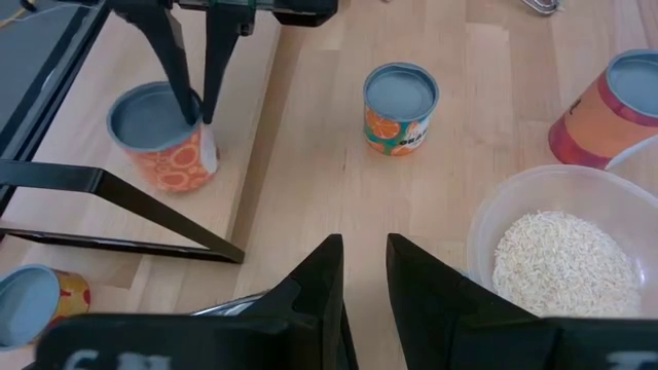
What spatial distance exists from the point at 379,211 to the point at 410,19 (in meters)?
0.250

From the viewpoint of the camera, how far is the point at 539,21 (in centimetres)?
38.5

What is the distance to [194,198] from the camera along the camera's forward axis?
27.0cm

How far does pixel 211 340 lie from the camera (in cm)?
3.6

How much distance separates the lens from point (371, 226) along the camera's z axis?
0.298 metres

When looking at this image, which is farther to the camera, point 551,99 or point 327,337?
point 551,99

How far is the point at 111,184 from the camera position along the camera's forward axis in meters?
0.137

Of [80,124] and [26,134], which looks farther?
[26,134]

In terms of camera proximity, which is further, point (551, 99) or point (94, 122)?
point (551, 99)

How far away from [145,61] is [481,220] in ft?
1.157

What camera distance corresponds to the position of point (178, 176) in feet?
0.820

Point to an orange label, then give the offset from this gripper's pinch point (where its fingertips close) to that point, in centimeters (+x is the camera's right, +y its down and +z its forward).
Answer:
[165, 139], offset (-12.8, -5.4, 12.5)

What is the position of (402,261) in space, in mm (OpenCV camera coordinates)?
(18, 19, 85)

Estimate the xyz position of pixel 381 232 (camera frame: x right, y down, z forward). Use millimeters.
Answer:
(44, 39, 295)

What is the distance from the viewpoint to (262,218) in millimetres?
308

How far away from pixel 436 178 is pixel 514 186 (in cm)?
7.1

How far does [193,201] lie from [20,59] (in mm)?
336

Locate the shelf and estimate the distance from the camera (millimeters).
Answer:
[83, 206], 275 millimeters

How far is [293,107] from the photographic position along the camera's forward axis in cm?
35.6
